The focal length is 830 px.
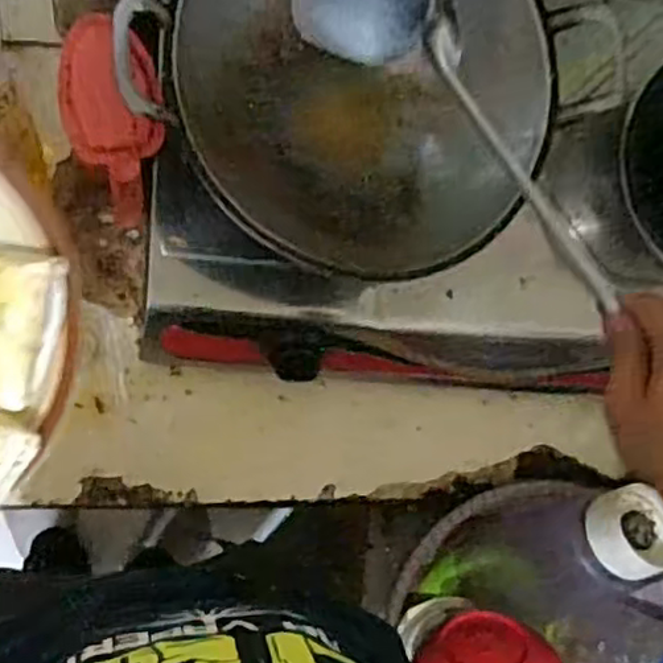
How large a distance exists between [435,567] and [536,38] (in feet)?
1.745

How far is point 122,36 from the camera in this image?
1.918ft

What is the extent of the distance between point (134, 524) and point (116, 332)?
0.621 metres

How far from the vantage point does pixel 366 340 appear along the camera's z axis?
0.814 meters

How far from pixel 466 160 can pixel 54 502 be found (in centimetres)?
48.1

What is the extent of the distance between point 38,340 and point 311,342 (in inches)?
16.23

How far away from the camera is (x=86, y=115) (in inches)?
27.21

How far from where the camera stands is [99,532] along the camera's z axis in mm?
1298

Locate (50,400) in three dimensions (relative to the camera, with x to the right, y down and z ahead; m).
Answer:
(-0.130, 0.032, 0.369)

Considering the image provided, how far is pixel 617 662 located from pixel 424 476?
294mm

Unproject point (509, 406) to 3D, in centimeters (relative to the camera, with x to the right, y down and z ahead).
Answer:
(18.8, 8.7, 93.9)

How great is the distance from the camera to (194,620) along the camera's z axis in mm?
424

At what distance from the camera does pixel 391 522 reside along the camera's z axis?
0.960 meters

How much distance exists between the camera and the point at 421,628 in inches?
34.84

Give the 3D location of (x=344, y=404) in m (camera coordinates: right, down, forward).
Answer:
(0.010, 0.080, 0.871)

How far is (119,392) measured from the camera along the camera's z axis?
2.601 ft

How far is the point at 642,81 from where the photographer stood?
0.865m

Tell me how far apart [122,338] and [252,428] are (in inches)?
6.35
